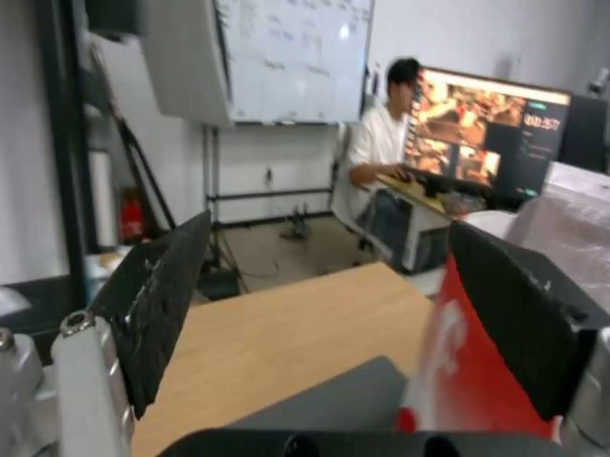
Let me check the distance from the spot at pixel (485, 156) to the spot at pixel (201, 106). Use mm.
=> 1385 mm
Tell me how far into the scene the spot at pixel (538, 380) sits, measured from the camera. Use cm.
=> 8.2 cm
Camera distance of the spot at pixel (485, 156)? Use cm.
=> 136.4 cm
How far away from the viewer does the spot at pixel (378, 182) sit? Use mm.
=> 1952 mm
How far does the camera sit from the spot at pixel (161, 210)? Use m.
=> 2.701 m
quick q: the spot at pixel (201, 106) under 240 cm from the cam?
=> Yes
